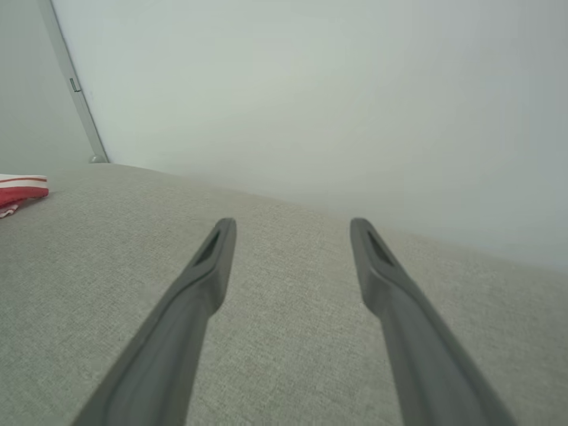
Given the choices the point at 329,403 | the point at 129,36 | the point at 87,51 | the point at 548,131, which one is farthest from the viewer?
the point at 87,51

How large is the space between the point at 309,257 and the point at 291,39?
1.228ft

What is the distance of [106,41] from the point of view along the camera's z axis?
672 mm

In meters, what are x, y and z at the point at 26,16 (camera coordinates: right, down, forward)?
(-0.617, -0.472, 0.655)

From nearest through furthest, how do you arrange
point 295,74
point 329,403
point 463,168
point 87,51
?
point 329,403
point 463,168
point 295,74
point 87,51

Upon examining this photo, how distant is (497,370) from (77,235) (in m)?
0.40

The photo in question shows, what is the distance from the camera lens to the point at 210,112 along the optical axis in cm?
61.8

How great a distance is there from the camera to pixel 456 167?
0.43 meters

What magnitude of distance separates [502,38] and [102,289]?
1.709ft

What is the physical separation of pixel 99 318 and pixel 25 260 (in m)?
0.14

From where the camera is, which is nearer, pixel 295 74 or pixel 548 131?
pixel 548 131

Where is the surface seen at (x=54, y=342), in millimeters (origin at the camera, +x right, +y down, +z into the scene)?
(-168, 95, 207)

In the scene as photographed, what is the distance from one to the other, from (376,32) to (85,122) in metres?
0.84

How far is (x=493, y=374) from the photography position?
0.18 metres

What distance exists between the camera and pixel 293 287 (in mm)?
247

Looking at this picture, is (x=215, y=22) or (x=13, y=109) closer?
(x=215, y=22)

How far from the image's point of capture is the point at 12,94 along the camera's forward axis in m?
0.67

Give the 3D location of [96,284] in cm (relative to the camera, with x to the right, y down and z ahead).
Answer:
(-16.6, 6.3, 25.4)

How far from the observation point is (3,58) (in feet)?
2.10

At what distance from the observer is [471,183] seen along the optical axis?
43.3cm

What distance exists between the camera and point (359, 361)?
0.19 m

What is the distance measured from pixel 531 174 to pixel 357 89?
0.28m

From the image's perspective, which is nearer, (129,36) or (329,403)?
(329,403)
